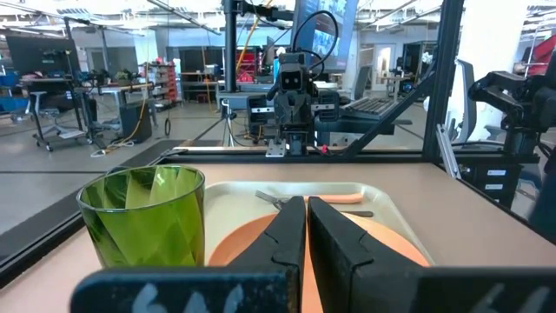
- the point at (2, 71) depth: 4.41 m.
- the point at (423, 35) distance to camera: 5.22 m.
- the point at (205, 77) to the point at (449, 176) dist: 5.70 m.
